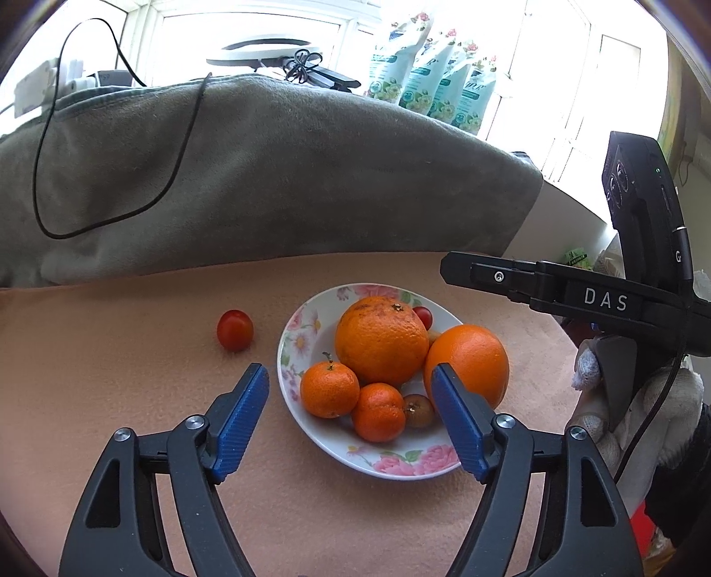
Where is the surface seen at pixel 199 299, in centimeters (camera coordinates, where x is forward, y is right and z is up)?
(22.6, -14.1, -0.4)

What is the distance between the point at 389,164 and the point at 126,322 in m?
0.294

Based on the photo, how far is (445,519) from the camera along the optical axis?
0.431 ft

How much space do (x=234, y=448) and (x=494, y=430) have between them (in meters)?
0.082

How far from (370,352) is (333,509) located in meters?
0.109

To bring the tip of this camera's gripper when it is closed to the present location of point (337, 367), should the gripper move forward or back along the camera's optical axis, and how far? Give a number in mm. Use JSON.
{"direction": "forward", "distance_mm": 32}

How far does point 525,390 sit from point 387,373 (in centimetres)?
17.5

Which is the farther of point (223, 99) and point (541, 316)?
point (541, 316)

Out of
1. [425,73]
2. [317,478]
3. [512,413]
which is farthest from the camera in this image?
[425,73]

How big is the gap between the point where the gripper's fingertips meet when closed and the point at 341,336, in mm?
63

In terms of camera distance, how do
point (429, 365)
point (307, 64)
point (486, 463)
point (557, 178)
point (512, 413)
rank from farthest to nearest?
point (557, 178) → point (307, 64) → point (512, 413) → point (429, 365) → point (486, 463)

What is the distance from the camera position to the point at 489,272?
0.404 feet

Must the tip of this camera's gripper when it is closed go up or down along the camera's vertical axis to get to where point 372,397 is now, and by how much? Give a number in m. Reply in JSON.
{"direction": "down", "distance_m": 0.029}

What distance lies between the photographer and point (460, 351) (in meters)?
0.169

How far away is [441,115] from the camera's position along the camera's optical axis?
0.409m

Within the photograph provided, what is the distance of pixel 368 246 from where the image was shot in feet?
1.062

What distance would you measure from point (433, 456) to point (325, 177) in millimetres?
239

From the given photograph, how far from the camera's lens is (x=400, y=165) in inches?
10.03

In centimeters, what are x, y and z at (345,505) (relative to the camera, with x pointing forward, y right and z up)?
(13.5, -0.4, -13.3)

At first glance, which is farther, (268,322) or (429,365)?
(268,322)

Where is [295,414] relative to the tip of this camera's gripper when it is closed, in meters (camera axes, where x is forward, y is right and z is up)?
(0.018, -0.032, -0.036)

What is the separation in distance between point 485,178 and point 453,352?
0.865 ft

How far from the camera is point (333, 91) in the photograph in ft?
0.646

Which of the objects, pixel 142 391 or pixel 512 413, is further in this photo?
pixel 512 413

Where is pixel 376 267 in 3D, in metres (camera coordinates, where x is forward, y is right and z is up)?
(0.318, 0.030, 0.032)

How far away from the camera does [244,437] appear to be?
0.265 ft

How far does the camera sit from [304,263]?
0.944 feet
